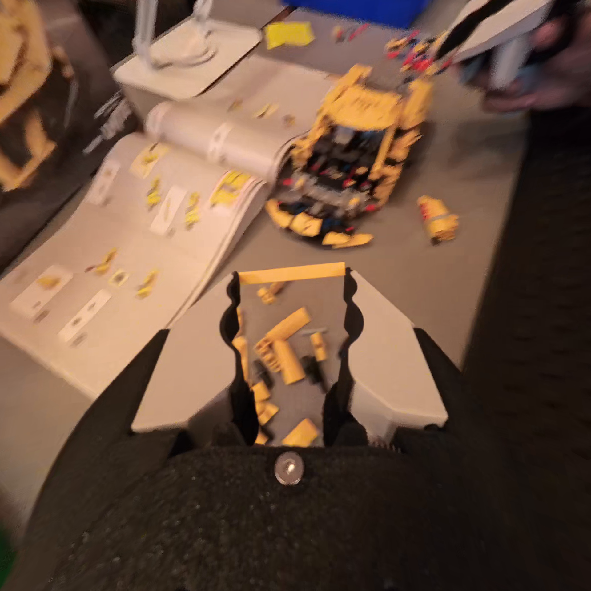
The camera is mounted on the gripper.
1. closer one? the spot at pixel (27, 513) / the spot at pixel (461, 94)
The spot at pixel (27, 513)
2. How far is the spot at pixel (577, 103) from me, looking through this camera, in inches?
11.0 inches
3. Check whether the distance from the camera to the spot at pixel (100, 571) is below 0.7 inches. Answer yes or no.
No
